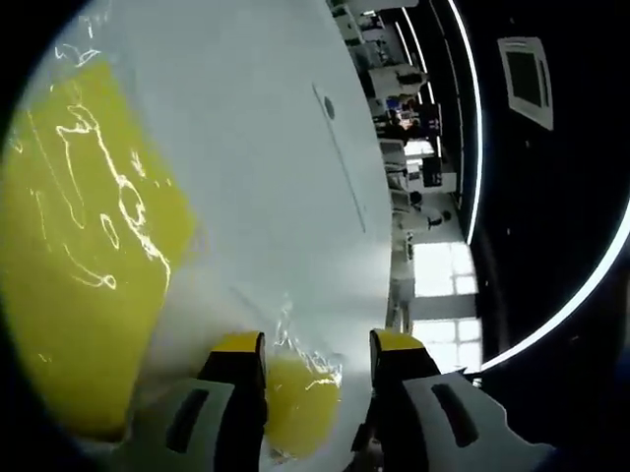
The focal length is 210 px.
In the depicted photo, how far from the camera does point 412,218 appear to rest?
328.6 centimetres

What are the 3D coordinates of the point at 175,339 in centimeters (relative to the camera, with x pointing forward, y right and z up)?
(7.2, -6.7, -4.9)

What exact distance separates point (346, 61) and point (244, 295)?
696 millimetres

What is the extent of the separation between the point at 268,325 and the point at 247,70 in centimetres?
19.9

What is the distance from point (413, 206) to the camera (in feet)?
10.31

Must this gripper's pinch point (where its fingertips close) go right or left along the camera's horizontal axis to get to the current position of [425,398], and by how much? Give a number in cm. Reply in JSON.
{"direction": "right", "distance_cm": 3.7}

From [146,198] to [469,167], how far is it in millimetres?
6321

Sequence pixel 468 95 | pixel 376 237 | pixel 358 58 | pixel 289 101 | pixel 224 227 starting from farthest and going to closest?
1. pixel 468 95
2. pixel 358 58
3. pixel 376 237
4. pixel 289 101
5. pixel 224 227

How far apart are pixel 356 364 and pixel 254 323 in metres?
0.31

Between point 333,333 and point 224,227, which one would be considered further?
point 333,333

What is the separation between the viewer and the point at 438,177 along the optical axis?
124.82 inches

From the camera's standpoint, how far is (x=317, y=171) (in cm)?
22.9

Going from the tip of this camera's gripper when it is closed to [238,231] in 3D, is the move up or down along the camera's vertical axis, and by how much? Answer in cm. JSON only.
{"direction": "up", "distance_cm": 5.3}

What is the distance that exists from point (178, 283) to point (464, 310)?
5.55 metres

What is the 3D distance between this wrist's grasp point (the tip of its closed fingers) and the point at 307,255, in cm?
8.0

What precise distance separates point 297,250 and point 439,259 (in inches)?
229.11

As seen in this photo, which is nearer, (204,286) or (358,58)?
(204,286)

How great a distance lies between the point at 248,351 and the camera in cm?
8.0

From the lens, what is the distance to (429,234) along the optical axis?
17.769 ft

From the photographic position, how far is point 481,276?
3935 millimetres

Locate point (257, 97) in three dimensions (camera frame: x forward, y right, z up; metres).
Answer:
(0.135, -0.049, 0.110)

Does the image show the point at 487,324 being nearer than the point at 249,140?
No

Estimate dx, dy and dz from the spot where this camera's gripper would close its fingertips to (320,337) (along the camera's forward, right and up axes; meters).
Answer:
(0.085, 0.004, -0.061)

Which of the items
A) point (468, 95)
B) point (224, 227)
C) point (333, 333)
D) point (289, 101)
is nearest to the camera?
point (224, 227)

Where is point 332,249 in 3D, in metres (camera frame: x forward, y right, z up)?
(0.254, 0.016, -0.016)

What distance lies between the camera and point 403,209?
3092mm

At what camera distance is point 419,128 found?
240.0cm
